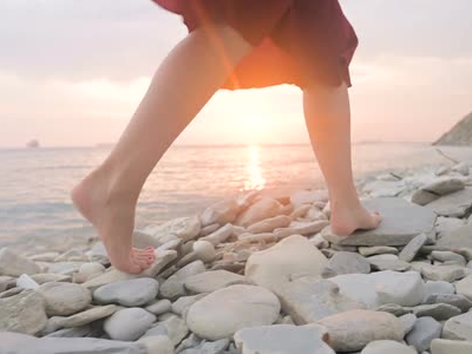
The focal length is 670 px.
(1) Report the longest visible dimension of the rounded stone at (231, 310).
Solution: 0.14 m
(2) closer to camera: the rounded stone at (231, 310) or the white stone at (391, 223)?
Solution: the rounded stone
(3) Along whichever side is longest, how long is the white stone at (391, 223)?
Solution: 0.24 m
